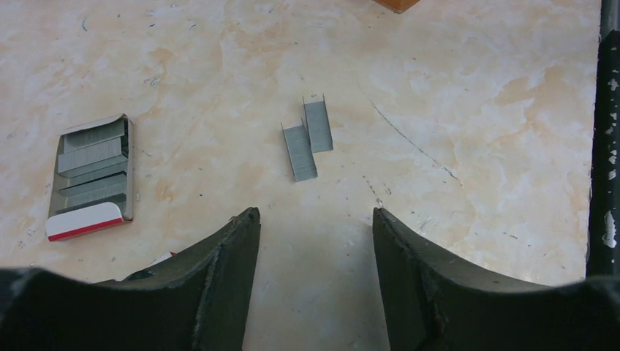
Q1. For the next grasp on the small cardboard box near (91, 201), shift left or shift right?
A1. Left

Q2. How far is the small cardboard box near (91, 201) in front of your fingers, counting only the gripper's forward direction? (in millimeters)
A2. 15 mm

